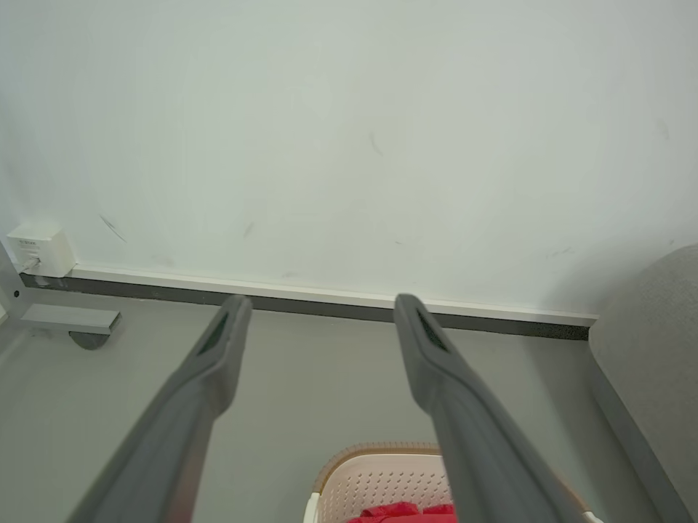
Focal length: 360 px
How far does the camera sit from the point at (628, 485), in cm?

55.5

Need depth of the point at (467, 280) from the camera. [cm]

72.6

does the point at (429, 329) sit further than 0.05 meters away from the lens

yes

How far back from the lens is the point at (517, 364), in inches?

28.8

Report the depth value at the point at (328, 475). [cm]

36.3

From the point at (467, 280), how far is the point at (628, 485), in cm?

40.5

